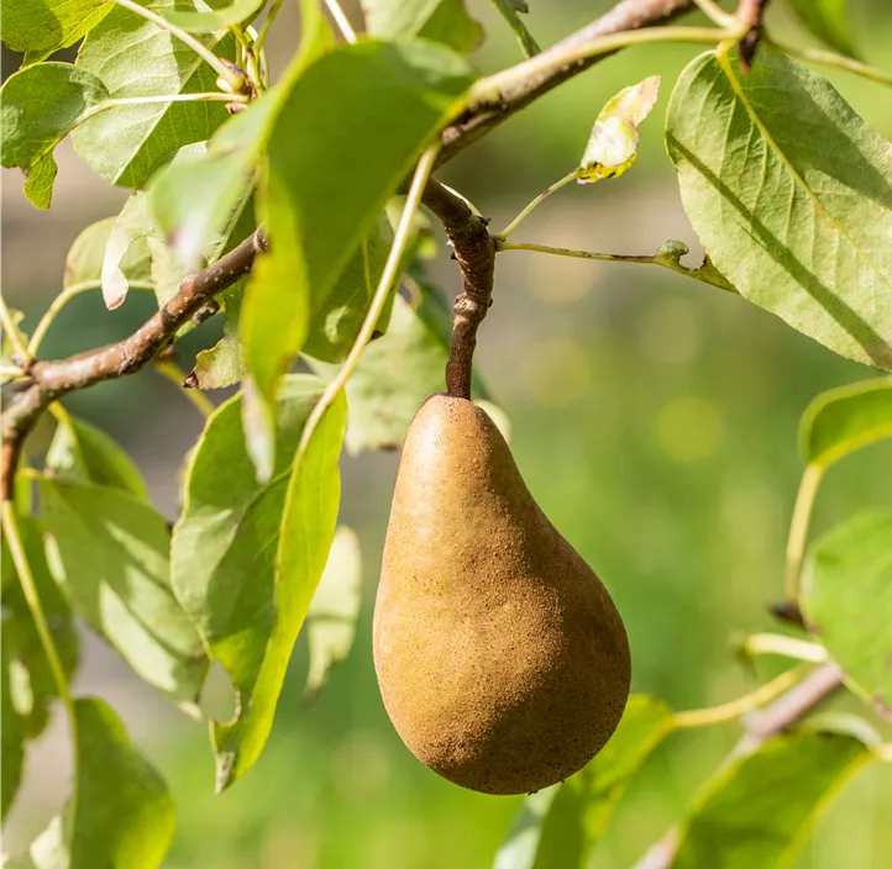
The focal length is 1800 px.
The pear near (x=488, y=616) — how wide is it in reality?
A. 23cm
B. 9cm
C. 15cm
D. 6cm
D.
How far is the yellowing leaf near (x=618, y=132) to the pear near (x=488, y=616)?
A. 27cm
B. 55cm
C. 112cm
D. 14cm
D.
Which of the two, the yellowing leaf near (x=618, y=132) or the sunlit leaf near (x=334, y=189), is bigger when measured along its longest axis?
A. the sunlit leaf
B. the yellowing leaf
A.
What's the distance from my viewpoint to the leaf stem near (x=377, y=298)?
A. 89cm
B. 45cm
B.
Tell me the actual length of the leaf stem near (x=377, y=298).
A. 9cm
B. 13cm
A.
